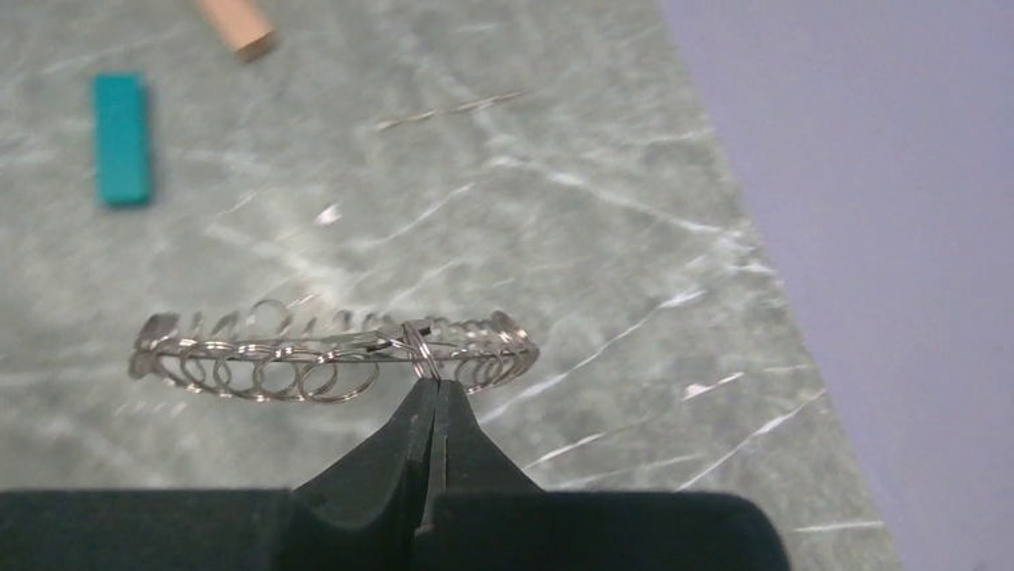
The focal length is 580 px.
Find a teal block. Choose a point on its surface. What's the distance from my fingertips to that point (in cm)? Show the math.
Where the fingertips would meet: pixel (437, 389), depth ~ 14.9 cm
Teal block: pixel (119, 87), depth ~ 32.5 cm
Forward = object depth - fingertip depth = 32.5 - 14.9 = 17.6 cm
Right of the fingertips ~ -18.8 cm
Down from the fingertips ~ -14.9 cm
Straight-line distance = sqrt(forward**2 + right**2 + down**2) = sqrt(17.6**2 + (-18.8)**2 + (-14.9)**2) = 29.8 cm
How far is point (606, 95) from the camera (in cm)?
39.2
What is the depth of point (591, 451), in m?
0.349
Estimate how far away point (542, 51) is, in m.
0.389
